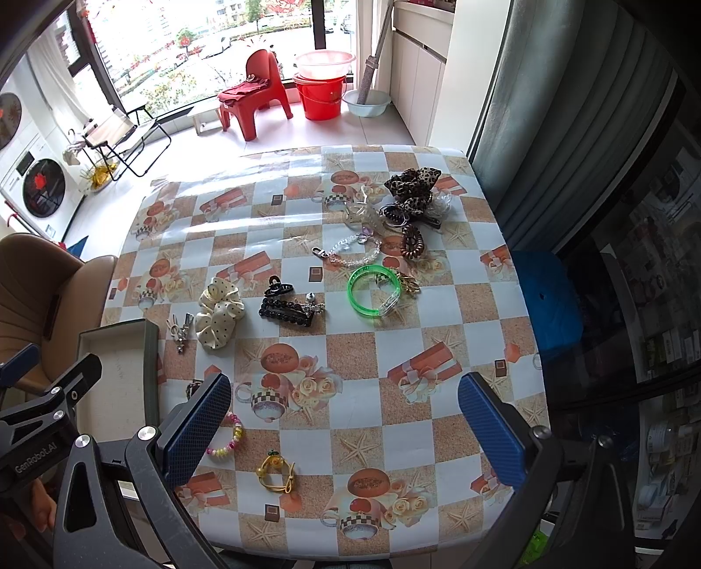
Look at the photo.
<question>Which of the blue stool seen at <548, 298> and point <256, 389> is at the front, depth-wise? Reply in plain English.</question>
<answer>In the depth comparison of the blue stool seen at <548, 298> and point <256, 389>, the closer one is point <256, 389>.</answer>
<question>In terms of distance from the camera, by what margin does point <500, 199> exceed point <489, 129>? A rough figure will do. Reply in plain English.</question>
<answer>Seen from the camera, point <500, 199> lies further off than point <489, 129> by about 90 mm.</answer>
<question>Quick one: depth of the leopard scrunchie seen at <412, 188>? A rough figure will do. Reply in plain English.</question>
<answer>The camera sees the leopard scrunchie seen at <412, 188> at a depth of 425 mm.</answer>
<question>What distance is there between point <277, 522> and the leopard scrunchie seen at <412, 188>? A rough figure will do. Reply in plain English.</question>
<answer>distance from point <277, 522> to the leopard scrunchie seen at <412, 188> is roughly 554 mm</answer>
